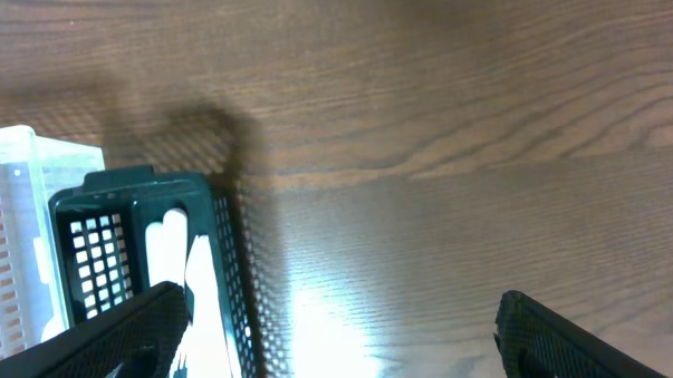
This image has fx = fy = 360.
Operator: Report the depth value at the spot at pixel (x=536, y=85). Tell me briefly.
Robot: Roughly 0.338 m from the viewpoint.
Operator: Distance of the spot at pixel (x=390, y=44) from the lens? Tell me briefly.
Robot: 0.342 m.
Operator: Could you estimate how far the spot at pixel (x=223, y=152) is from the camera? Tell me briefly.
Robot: About 0.355 m.
